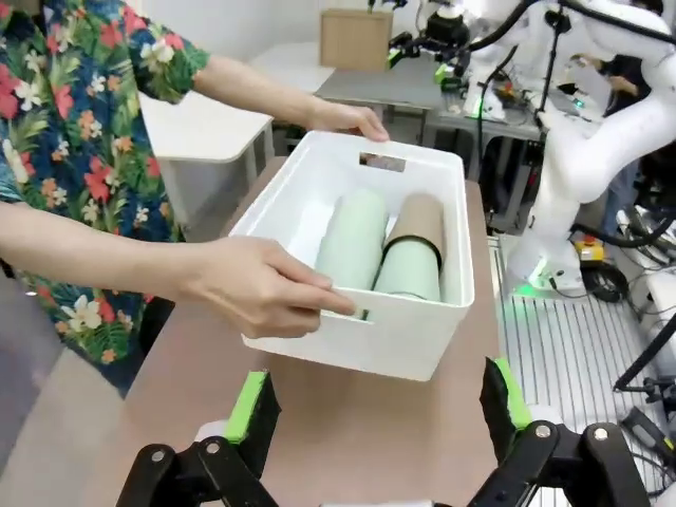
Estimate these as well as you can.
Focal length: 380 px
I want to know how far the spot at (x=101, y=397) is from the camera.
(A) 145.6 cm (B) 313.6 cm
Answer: A
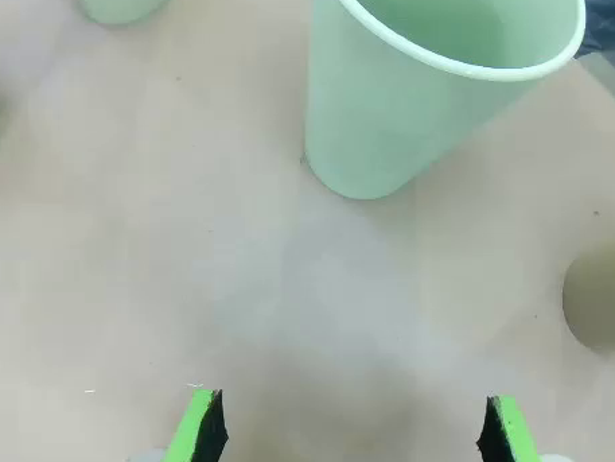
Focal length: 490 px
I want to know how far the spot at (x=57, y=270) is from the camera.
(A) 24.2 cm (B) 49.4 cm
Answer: A
